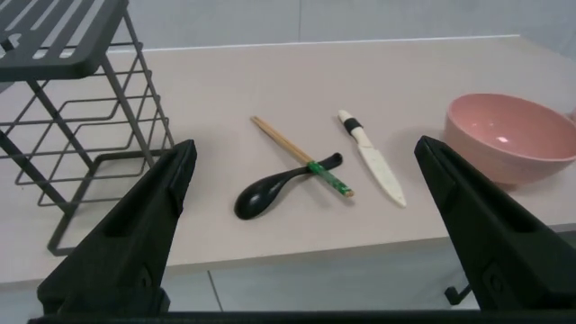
What's the spatial distance between the spoon @ (270, 191) and the point at (337, 208)?
a: 8.3 cm
b: 16.6 cm
-> a
Is the camera more than 40 cm away from the point at (100, 77)?
a: Yes
b: No
-> a
Can you tell how far the spoon @ (270, 191) is from the camera?
a: 7.0 cm
b: 11.8 cm
c: 34.2 cm
d: 20.1 cm
-> c
depth of the point at (337, 208)
a: 58.3 cm
b: 21.3 cm
c: 35.2 cm
-> c
I'm trying to figure out if the point at (543, 291) or the point at (323, 85) is closer to the camera. Which?
a: the point at (543, 291)
b: the point at (323, 85)
-> a
